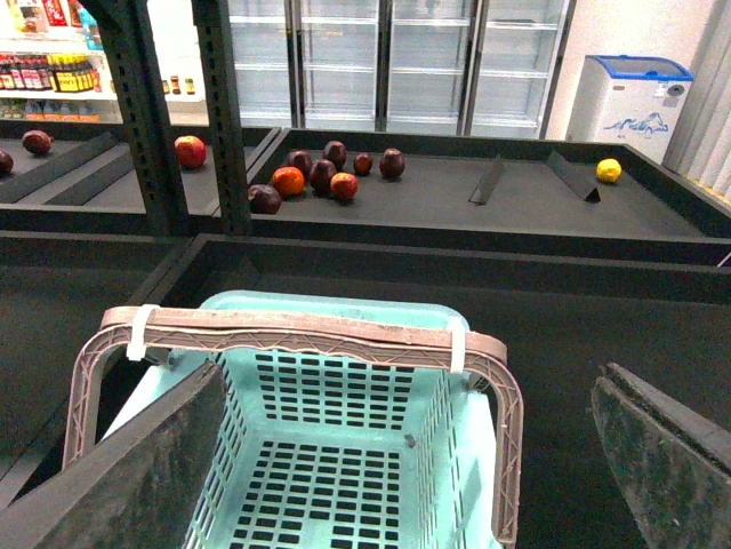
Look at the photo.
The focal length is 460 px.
(1) From this vantage point, how far off is the handle located at column 307, row 333 (cm)? Format: JSON
Solution: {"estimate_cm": 29.1}
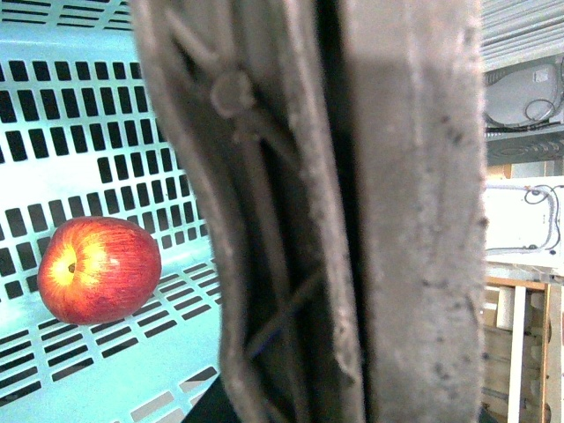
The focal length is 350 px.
(2) From this vantage point, how far off is the apple located at column 100, row 270 (cm)? Format: JSON
Solution: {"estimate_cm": 22.0}
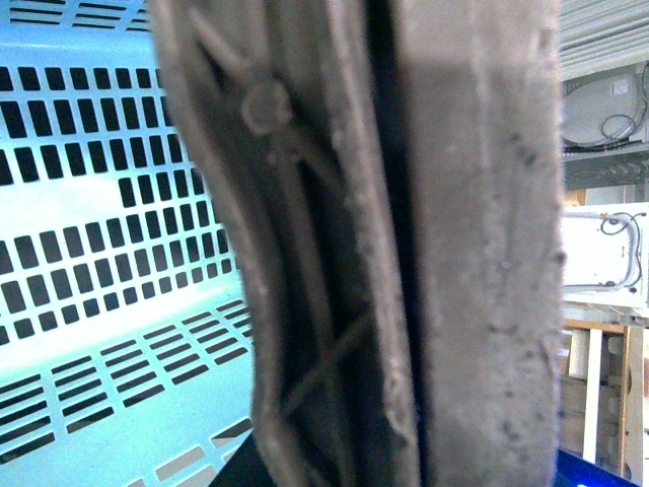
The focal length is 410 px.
(3) From this vantage point, how far off is the surface at column 22, row 114 (cm)? Format: JSON
Solution: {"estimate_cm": 22.9}
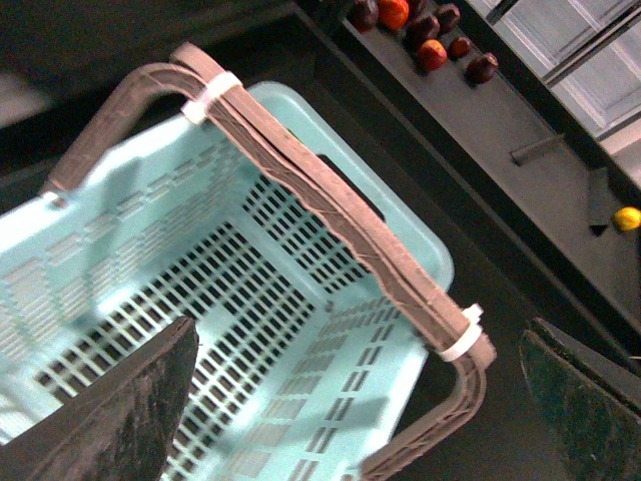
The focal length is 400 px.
(4) From this vantage point, how far off is the basket located at column 331, row 392 (cm)? Format: JSON
Solution: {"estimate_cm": 38.9}
